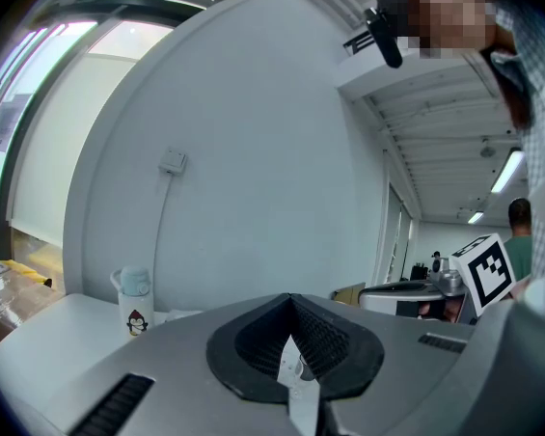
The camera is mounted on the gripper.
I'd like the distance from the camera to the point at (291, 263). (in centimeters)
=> Estimated at 73 cm.
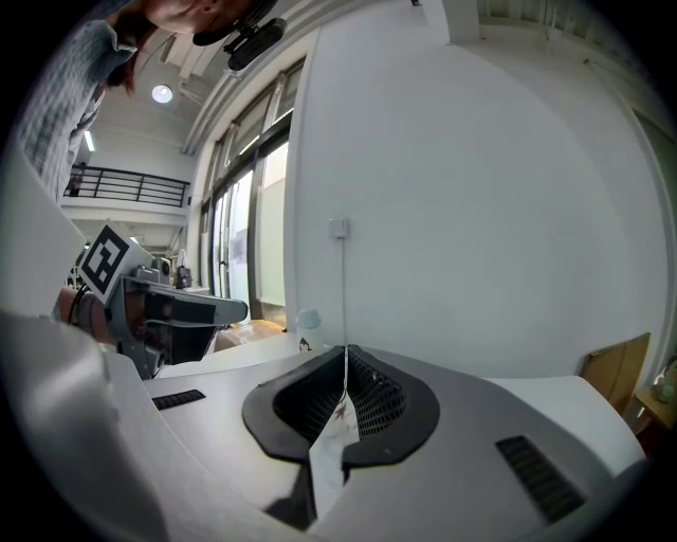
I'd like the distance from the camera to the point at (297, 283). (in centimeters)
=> Estimated at 83 cm.
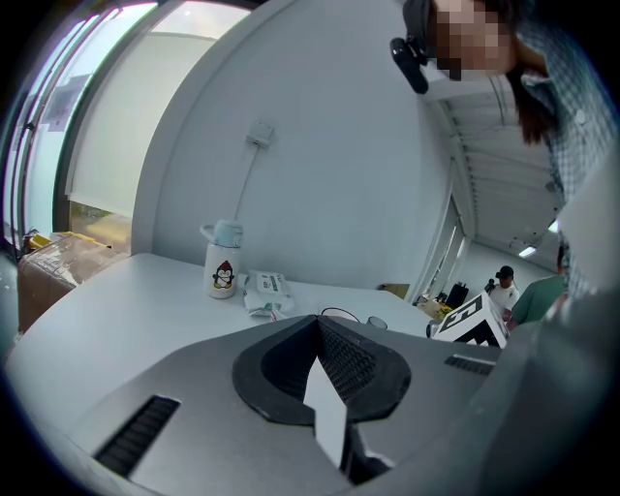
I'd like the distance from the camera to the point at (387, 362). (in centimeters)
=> Estimated at 5 cm.
